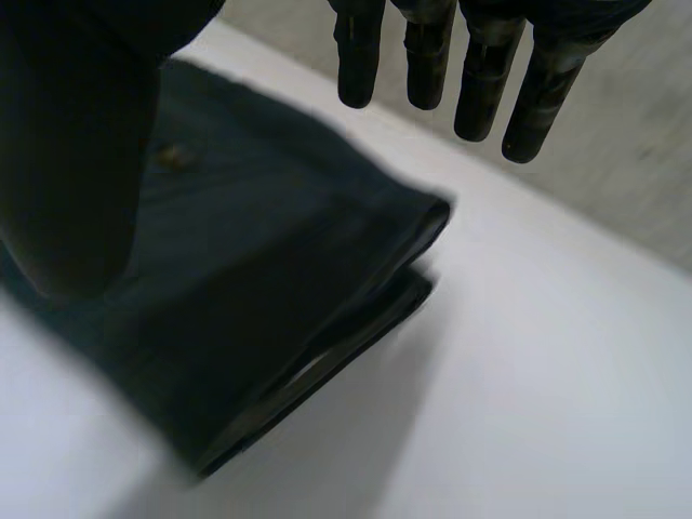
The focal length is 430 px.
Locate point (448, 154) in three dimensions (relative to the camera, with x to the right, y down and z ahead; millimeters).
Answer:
(143, -138, 575)

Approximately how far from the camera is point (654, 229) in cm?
53.7

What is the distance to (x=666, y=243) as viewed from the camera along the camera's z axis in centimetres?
53.6

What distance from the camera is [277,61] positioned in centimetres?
66.6

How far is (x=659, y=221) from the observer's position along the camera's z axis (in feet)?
1.747

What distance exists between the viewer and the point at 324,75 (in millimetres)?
666

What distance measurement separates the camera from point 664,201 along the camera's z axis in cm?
52.3

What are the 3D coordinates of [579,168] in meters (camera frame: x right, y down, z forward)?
(0.307, -0.114, 0.549)

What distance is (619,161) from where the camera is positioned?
1.736ft

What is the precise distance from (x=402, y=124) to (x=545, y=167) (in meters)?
0.202

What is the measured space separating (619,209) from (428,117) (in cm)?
27.8

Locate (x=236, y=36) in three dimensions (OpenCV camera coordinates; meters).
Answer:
(-0.170, -0.353, 0.679)

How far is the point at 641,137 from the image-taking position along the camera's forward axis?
511mm

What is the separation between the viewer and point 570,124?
0.535 m
